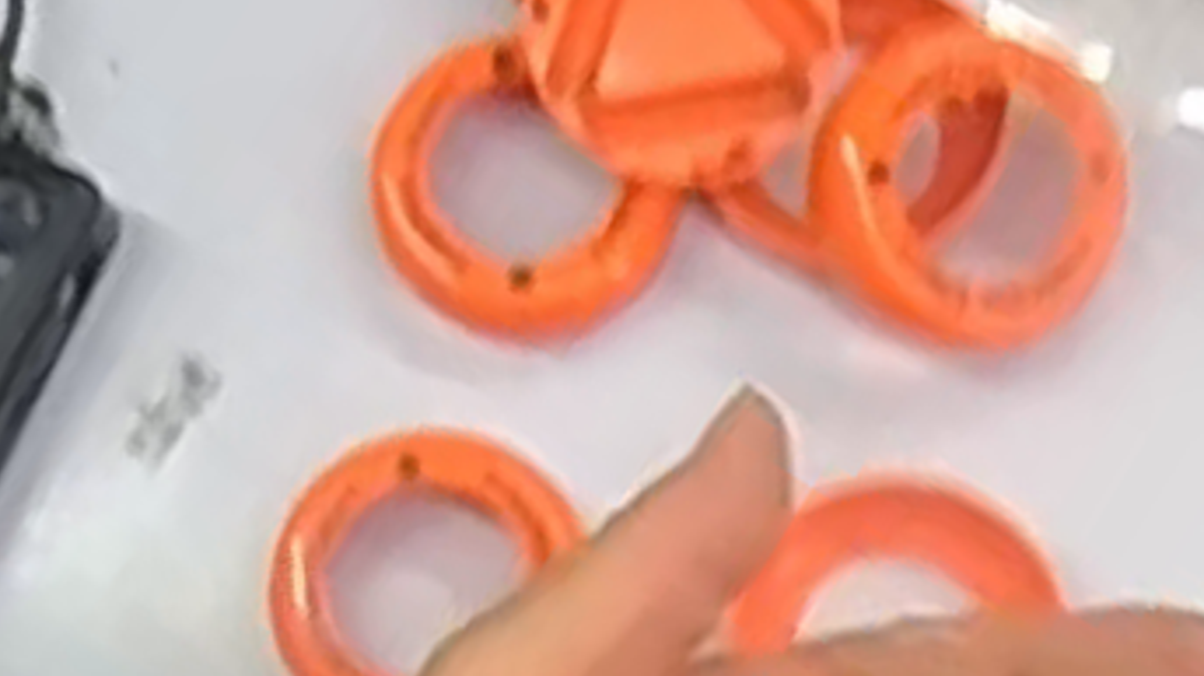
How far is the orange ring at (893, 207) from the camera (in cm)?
50.1
